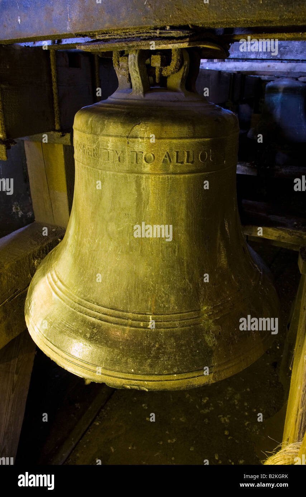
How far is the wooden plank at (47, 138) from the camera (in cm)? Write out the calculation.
Edge pixels: (22, 138), (72, 143)
True span ≈ 26.5 cm
Apparent span = √((72 − 22)² + (143 − 138)²) = 50 px
Focal length ≈ 350 px
Distance = focal length × true span / apparent span = 350 × 26.5 / 50 = 185.5 cm
